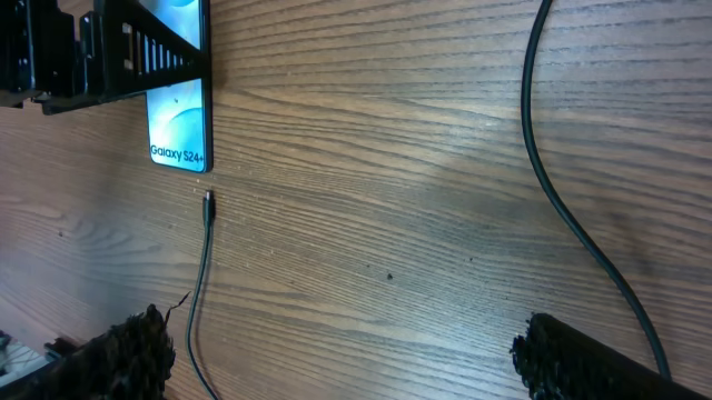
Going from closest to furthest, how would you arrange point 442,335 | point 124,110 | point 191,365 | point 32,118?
point 442,335
point 124,110
point 191,365
point 32,118

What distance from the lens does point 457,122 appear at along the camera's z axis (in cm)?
22.1

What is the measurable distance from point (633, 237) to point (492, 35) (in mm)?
136

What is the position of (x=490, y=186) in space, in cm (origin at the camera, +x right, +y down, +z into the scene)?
(8.4, -0.7, 22.1)

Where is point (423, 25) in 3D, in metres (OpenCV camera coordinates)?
(0.043, -0.105, 0.218)

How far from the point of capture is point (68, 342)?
1.723ft

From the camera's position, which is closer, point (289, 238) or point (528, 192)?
point (528, 192)

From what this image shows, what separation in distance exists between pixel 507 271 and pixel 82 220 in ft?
1.568

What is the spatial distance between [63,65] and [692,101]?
33.9 cm

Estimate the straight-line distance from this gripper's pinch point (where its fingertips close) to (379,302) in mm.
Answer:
185

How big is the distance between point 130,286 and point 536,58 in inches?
18.15

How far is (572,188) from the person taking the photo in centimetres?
20.2

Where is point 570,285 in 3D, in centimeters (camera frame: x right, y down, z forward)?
(12.9, 5.2, 21.2)

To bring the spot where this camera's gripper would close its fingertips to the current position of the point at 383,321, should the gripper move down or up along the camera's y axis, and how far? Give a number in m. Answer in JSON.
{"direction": "down", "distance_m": 0.060}

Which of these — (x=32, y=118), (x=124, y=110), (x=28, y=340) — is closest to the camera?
(x=124, y=110)

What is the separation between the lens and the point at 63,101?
0.748 feet

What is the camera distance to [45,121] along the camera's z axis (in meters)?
0.429

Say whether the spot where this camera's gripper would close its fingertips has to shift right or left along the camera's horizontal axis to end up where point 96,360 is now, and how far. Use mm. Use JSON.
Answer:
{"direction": "left", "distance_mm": 48}

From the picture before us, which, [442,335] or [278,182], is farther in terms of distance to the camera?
[278,182]

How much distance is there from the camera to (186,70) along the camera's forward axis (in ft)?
0.886

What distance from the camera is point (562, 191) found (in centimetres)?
20.4

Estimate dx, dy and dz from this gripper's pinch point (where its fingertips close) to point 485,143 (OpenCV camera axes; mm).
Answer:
(80, -68, 122)

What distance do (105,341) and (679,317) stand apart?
0.258 metres

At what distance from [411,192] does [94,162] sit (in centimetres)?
36.7

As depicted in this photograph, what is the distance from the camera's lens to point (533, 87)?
200mm

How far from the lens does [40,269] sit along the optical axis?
1.700ft
